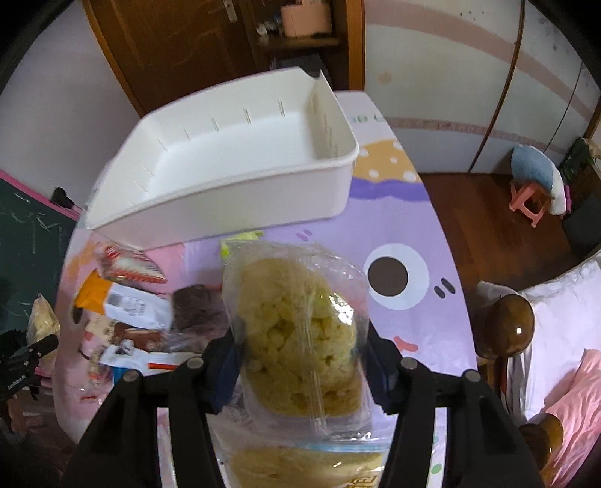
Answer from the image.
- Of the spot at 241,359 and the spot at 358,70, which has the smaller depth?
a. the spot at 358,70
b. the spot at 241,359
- b.
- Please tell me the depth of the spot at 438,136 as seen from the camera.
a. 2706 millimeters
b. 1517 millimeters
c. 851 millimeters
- c.
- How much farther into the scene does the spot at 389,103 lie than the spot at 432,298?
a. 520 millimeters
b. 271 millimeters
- a.
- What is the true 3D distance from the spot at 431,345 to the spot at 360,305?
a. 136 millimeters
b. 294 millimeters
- a.
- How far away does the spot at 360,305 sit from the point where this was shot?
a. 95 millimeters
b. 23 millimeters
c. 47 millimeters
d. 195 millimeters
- a.
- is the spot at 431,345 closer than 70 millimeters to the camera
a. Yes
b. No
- b.
